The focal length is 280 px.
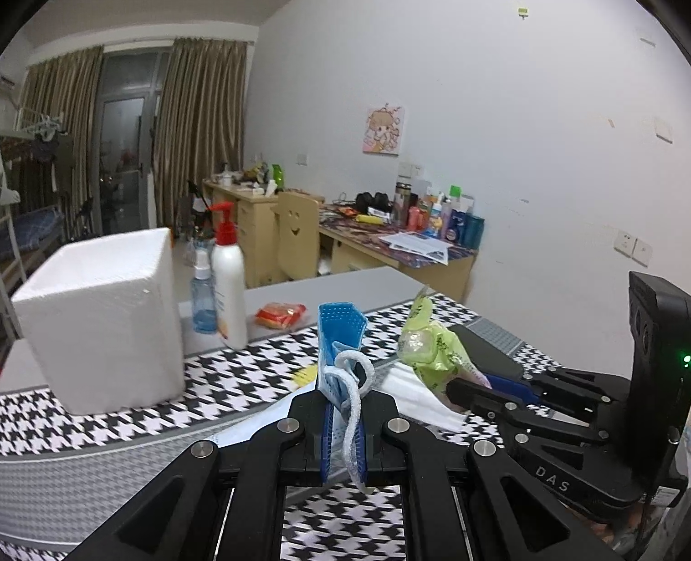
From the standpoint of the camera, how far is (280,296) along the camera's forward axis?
1.739 ft

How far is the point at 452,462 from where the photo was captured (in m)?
0.064

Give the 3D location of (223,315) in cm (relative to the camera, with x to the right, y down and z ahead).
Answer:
(-16.0, 4.4, 34.3)

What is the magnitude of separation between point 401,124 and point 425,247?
2.783 ft

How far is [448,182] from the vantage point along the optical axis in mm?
1247

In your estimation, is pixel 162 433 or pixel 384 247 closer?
pixel 162 433

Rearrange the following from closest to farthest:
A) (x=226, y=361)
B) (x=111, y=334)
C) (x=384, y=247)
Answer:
(x=111, y=334) < (x=226, y=361) < (x=384, y=247)

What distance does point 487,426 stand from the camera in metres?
0.282

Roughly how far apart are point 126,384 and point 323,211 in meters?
1.252

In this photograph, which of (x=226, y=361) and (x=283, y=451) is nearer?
(x=283, y=451)

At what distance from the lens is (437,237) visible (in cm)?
120.8

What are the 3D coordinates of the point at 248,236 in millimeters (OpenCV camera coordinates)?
(-699, -322, 1923)

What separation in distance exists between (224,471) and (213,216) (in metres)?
3.064

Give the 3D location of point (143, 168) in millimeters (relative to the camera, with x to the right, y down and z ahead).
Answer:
(-2564, -1486, 2703)

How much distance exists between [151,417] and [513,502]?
329 millimetres

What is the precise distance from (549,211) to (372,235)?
0.751 metres

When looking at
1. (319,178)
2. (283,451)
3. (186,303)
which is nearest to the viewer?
(283,451)

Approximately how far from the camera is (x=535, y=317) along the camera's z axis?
1.002 metres

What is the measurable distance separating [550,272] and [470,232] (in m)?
0.399

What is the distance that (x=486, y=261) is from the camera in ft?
3.816

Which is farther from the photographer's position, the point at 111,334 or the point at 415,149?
the point at 415,149

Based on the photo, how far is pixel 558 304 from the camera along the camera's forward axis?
0.914m

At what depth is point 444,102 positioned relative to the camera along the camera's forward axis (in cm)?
114.5
